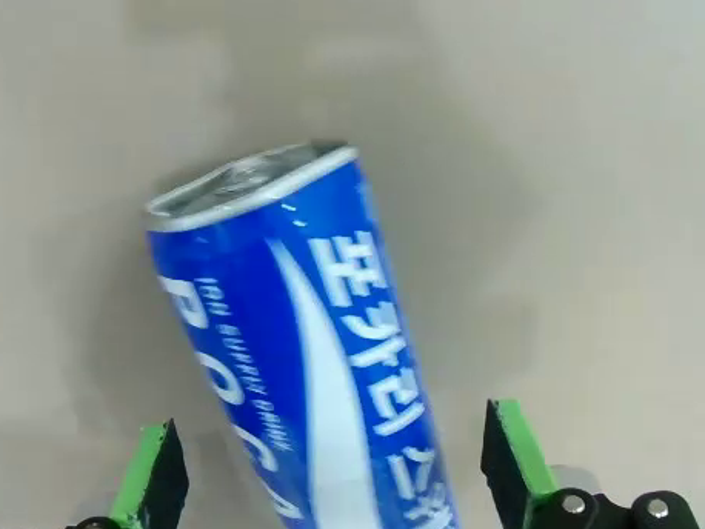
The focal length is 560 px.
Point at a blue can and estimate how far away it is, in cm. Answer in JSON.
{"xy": [265, 245], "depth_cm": 10.8}
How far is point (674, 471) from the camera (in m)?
0.219
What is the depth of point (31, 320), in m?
0.158
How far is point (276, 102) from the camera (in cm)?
14.7
